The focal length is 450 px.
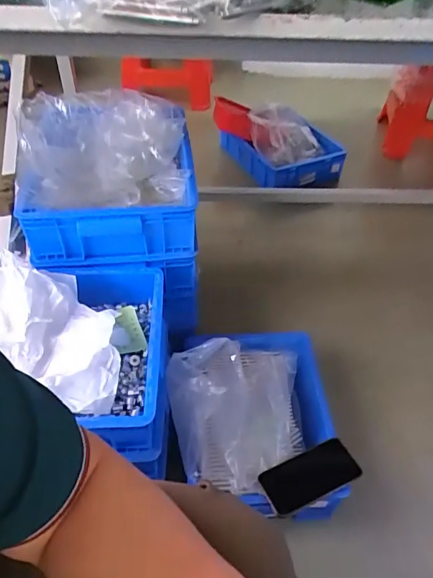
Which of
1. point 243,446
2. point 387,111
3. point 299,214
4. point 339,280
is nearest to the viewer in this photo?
point 243,446

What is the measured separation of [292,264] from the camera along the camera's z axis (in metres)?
1.39

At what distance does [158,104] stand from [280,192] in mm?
457

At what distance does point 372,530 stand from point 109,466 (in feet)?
2.30

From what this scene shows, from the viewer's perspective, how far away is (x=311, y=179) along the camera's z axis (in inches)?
61.27

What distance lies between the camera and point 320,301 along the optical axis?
145.5 centimetres

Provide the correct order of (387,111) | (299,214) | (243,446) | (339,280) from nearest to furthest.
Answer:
(243,446) < (299,214) < (339,280) < (387,111)

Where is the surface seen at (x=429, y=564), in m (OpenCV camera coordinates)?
(0.391, 0.504, 0.819)

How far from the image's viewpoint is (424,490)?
86.8cm

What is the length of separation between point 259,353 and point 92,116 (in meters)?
0.58

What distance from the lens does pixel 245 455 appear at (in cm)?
73.5

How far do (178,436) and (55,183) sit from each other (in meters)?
0.48

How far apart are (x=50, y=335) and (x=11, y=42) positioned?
386mm

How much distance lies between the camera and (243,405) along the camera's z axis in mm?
790

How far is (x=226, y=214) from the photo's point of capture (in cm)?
129.0

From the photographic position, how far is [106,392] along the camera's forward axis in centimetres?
60.6

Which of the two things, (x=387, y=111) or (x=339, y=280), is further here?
(x=387, y=111)

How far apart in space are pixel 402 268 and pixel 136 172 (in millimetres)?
959

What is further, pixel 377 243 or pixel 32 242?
pixel 377 243

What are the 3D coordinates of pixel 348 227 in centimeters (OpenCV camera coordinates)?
(39.4, -18.5, 133.6)

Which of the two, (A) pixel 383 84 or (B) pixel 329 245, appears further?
(A) pixel 383 84

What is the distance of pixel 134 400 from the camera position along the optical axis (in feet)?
2.21

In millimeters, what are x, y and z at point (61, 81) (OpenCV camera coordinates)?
(-394, -527, 1138)
